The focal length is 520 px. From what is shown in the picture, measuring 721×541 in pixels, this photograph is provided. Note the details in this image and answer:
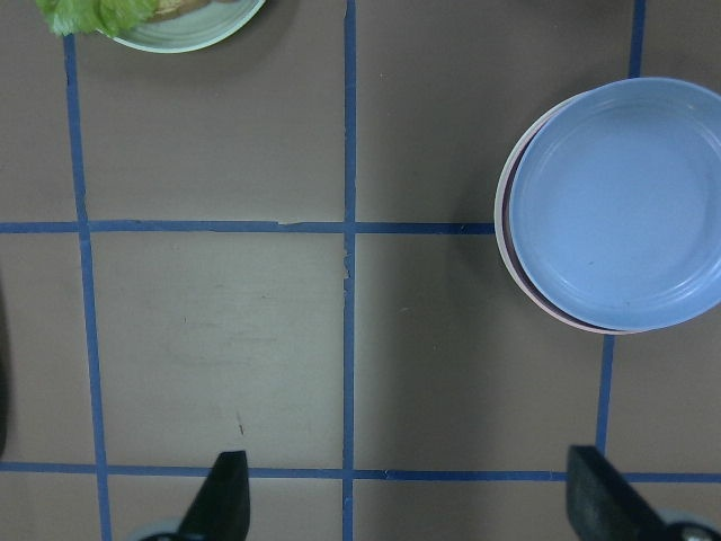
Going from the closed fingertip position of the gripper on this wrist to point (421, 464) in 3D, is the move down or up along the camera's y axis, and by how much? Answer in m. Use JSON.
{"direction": "down", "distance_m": 0.129}

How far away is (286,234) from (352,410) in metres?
0.18

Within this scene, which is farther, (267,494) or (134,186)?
(267,494)

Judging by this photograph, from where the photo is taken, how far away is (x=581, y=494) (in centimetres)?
13.6

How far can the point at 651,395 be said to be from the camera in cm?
49.3

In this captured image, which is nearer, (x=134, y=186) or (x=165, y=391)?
(x=134, y=186)

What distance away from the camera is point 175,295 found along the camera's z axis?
1.588ft

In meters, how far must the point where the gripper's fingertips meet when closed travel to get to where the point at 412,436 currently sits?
0.36

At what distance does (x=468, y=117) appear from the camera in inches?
17.91

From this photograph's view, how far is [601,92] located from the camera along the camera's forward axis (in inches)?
16.54

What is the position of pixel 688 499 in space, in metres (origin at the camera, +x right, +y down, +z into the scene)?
(0.318, 0.222, 0.508)

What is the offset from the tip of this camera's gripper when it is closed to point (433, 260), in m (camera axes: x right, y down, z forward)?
(0.051, -0.068, 0.315)

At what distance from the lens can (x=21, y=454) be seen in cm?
51.4

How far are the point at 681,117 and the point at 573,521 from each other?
0.40 meters

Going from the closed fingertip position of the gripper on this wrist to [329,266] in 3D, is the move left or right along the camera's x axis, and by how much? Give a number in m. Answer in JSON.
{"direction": "left", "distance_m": 0.043}

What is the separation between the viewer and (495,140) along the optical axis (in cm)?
45.8

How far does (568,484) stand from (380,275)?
33.8 cm

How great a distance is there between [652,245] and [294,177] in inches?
12.71

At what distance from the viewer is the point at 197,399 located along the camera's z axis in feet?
1.64

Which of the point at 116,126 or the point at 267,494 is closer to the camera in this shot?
the point at 116,126

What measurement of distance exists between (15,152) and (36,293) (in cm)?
12.9

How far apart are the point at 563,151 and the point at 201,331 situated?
14.29 inches

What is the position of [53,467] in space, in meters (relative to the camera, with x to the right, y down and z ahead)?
(-0.307, 0.193, 0.515)

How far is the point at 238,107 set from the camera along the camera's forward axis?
0.46 m

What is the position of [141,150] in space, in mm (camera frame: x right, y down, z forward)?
(-197, -109, 464)
